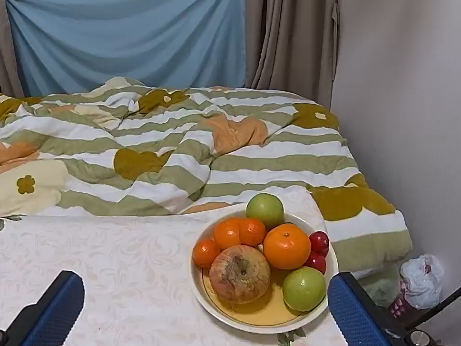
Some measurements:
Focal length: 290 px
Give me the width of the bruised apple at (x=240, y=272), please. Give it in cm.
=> Something like 7.1 cm.
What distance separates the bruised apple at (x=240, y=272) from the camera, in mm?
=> 321 mm.
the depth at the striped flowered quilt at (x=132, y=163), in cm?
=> Its depth is about 83.9 cm.
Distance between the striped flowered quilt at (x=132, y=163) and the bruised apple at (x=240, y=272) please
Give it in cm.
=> My estimate is 60.3 cm.
